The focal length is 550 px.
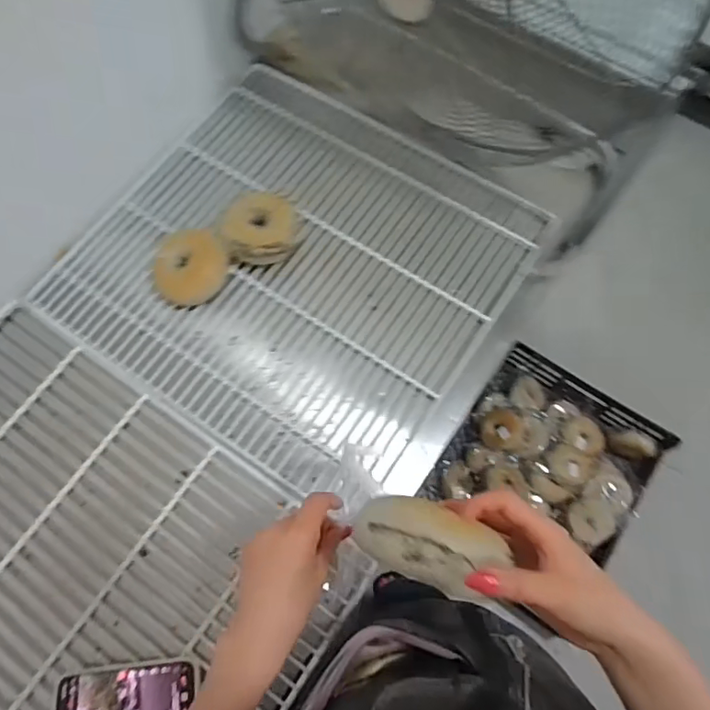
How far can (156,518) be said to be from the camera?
2.192 ft

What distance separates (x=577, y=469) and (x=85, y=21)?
128.1 cm

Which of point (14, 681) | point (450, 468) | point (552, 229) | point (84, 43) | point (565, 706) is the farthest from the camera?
point (450, 468)

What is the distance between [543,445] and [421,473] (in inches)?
31.64

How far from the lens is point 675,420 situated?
7.355 feet

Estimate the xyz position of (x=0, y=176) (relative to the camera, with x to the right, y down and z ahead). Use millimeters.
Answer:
(-444, -223, 694)

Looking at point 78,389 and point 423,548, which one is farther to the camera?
point 78,389

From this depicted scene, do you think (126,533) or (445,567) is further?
(126,533)

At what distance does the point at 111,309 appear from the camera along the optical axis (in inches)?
29.95

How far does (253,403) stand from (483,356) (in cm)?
30.8

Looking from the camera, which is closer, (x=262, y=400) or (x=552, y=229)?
(x=262, y=400)

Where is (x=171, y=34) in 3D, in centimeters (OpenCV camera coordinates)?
(-25.7, -44.8, 77.1)

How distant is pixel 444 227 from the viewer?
79.5 cm

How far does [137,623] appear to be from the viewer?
0.628 meters

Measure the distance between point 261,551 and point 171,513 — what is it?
1.022ft

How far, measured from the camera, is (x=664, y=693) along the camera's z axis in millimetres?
337

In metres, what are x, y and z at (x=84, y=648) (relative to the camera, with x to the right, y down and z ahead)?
(-0.301, 0.328, 0.616)

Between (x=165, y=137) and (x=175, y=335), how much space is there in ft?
1.158

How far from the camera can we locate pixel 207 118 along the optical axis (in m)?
0.888

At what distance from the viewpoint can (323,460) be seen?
0.683 metres

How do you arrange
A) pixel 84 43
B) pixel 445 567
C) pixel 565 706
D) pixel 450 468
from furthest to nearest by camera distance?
pixel 450 468 > pixel 84 43 > pixel 565 706 > pixel 445 567

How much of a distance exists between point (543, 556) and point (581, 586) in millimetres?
28

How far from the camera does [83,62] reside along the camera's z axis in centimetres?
69.5
